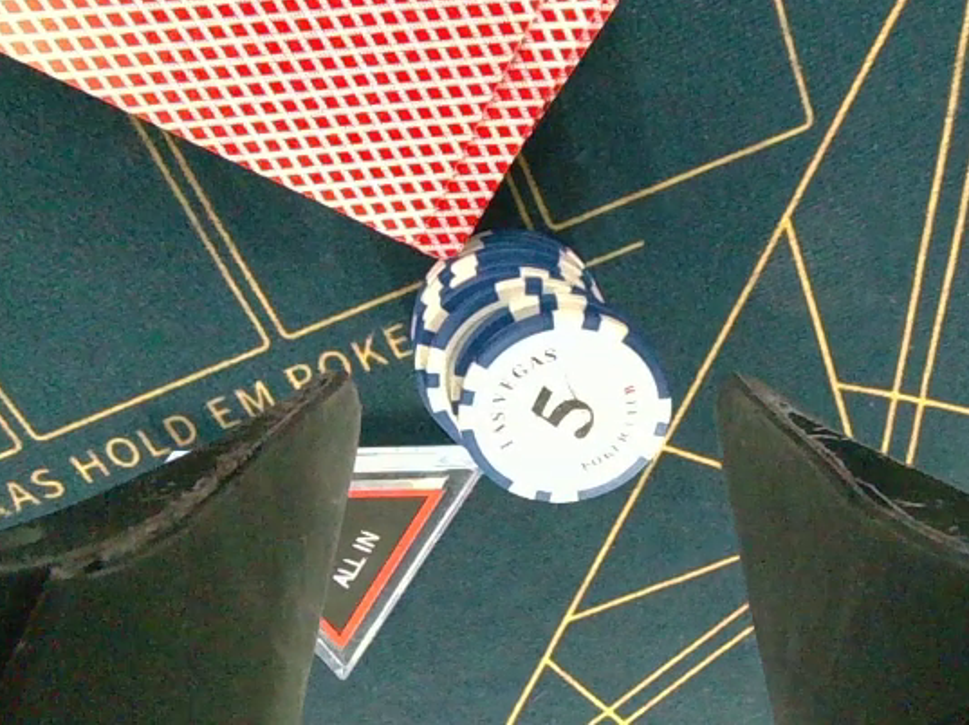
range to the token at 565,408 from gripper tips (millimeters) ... 9
